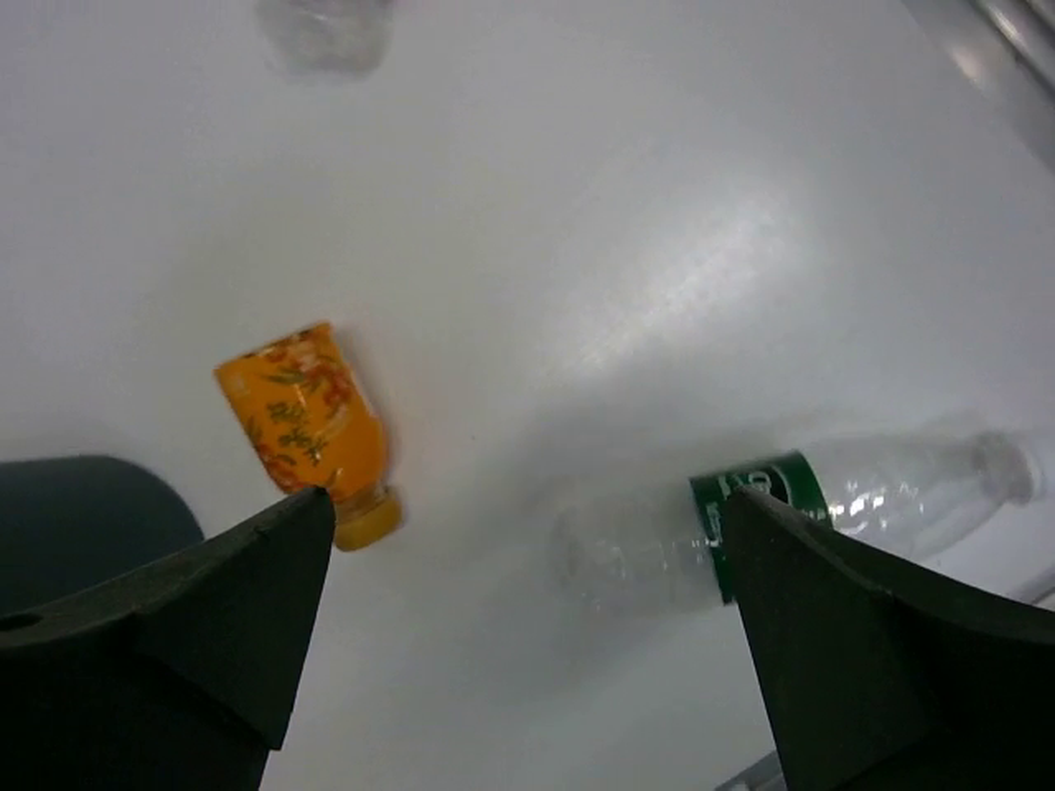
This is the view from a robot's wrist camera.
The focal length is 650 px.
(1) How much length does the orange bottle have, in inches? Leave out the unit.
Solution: 4.5
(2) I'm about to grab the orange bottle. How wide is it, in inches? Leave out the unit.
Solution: 2.3
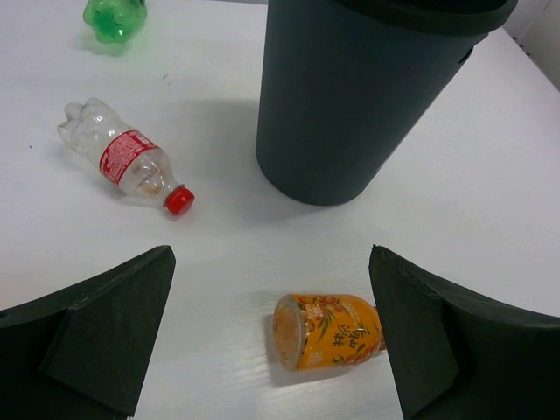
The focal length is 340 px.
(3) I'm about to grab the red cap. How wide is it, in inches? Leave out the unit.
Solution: 1.1
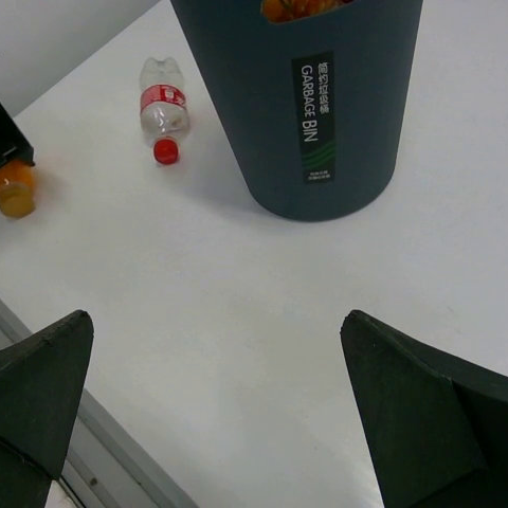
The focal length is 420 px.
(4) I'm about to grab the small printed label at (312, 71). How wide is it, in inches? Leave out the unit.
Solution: 1.0
